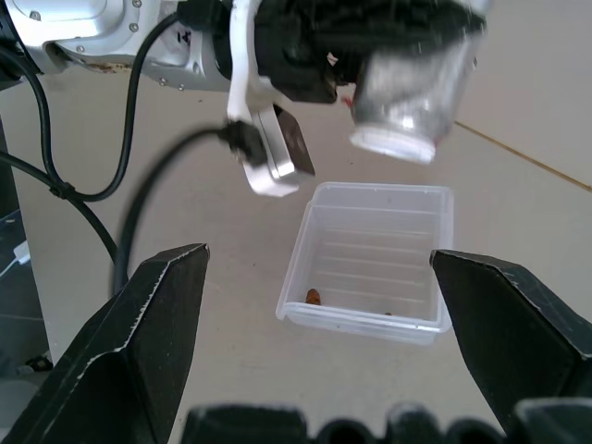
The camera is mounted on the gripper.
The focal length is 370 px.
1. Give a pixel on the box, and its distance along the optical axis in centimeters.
(370, 264), 27.0 cm
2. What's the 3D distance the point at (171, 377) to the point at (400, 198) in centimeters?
around 24.5 cm
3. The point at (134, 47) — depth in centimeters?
around 18.0 cm
